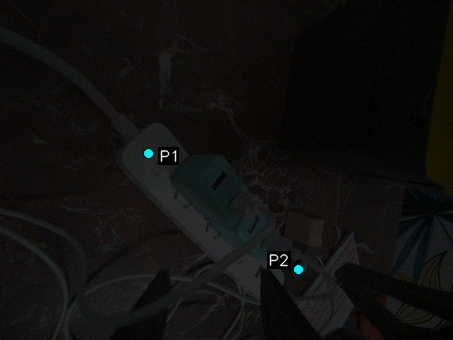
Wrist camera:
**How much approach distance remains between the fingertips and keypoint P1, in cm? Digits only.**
6.4

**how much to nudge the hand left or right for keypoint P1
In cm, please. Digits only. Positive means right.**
-4.7

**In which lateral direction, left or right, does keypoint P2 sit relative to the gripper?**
right

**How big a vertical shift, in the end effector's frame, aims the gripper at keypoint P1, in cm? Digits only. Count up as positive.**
3.6

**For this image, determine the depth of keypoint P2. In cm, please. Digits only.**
27.4

